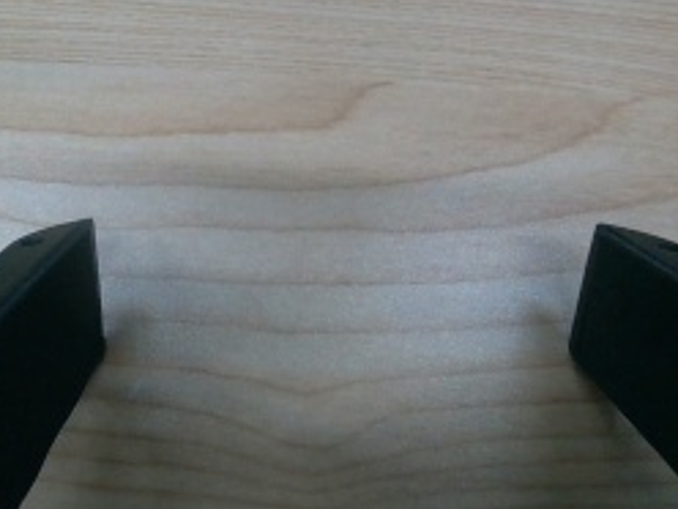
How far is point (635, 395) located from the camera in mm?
95

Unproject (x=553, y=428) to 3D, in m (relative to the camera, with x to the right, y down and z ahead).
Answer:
(0.045, 0.037, 0.134)

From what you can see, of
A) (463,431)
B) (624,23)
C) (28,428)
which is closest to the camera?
(28,428)

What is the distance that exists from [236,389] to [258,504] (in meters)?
0.02

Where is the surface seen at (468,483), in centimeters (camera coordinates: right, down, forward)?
(2.6, 4.7, 12.8)

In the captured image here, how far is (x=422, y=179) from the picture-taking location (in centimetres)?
15.3

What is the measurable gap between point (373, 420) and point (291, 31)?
10.8 centimetres

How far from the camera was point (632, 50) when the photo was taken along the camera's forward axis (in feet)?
0.57

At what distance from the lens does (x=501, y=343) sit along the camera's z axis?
14.0 cm

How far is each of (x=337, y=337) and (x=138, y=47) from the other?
0.323 ft

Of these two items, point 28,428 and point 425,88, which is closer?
point 28,428

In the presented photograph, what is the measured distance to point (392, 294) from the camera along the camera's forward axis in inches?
5.56

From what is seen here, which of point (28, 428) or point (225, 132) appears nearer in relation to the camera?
point (28, 428)

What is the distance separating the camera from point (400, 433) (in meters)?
0.13

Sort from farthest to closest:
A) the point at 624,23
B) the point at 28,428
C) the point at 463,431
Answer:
1. the point at 624,23
2. the point at 463,431
3. the point at 28,428

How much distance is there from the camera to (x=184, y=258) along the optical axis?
139 mm

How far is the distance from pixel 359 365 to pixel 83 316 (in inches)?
2.53

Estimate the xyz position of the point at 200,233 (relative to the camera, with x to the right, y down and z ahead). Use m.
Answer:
(-0.034, -0.005, 0.142)

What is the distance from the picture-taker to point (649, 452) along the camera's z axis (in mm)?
134

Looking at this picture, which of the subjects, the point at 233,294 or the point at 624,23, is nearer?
the point at 233,294

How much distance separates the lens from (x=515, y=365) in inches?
5.44

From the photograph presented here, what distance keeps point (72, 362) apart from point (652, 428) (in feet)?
0.28

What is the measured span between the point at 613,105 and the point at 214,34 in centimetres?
11.2
